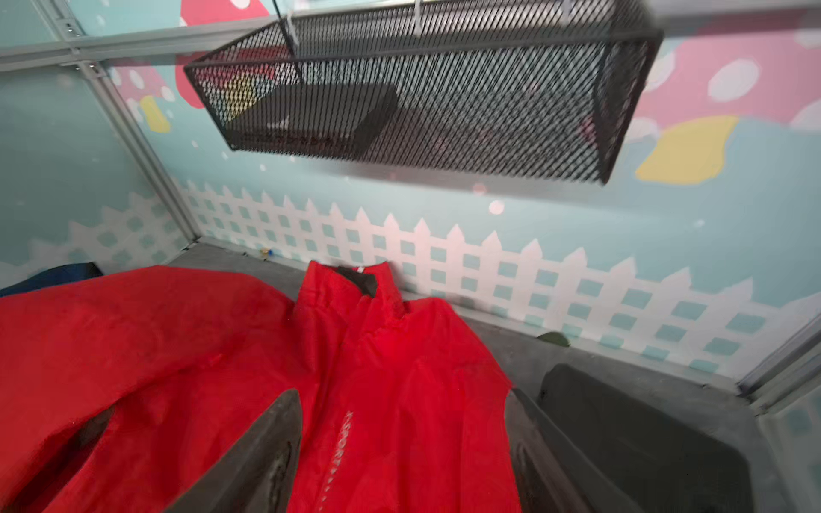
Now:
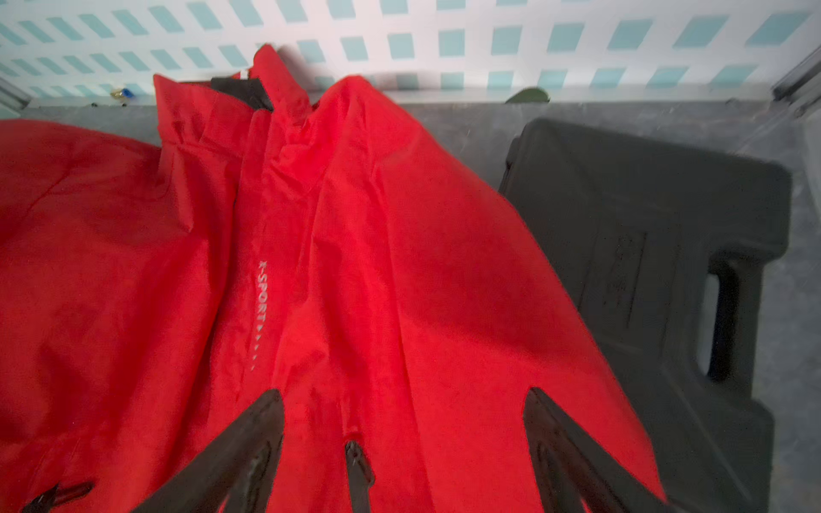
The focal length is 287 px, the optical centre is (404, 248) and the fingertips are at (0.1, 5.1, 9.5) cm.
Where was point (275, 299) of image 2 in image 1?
[351, 448]
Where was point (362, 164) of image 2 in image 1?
[442, 362]
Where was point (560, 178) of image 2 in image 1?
[581, 414]
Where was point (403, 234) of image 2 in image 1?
[473, 428]
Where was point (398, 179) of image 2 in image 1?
[472, 385]
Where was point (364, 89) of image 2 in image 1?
[448, 311]
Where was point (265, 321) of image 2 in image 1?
[339, 466]
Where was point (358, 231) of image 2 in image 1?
[432, 411]
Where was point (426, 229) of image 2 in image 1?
[490, 426]
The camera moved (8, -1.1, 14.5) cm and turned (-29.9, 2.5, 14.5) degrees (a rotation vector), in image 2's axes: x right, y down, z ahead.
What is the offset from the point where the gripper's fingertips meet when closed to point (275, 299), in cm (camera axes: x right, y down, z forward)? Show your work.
In image 1: (351, 448)
Lens distortion: small
Corrected for the turn = (351, 448) rotated by (29.9, -2.5, -14.5) degrees = (374, 281)
Disparity in x = 374 - 275 = 99 px
Pixels from centre = 374 - 404 = -30 px
Depth = (focal length * move right - pixels from centre * move ahead) / disparity = (287 * 8 - (-30) * 14.5) / 99 = (2296 - (-435)) / 99 = 2731 / 99 = 27.6 cm
Right of the camera ~ -12.4 cm
Down from the camera ~ 4.6 cm
Offset = (right, down, depth) - fingertips = (-12.4, 4.6, 27.6) - (0.1, 5.1, 9.5) = (-12.5, -0.5, 18.1) cm
Between the fingers? no
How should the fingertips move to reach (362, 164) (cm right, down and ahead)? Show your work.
In image 1: (442, 362)
Lens distortion: small
Corrected for the turn = (442, 362) rotated by (29.9, -2.5, -14.5) degrees = (435, 197)
Disparity in x = 435 - 362 = 73 px
Pixels from centre = 435 - 404 = 31 px
Depth = (focal length * move right - pixels from centre * move ahead) / disparity = (287 * 8 - 31 * 14.5) / 73 = (2296 - 449.5) / 73 = 1846.5 / 73 = 25.3 cm
Right of the camera ~ -3.6 cm
Down from the camera ~ -6.9 cm
Offset = (right, down, depth) - fingertips = (-3.6, -6.9, 25.3) - (0.1, 5.1, 9.5) = (-3.7, -12.0, 15.8) cm
Between the fingers? no
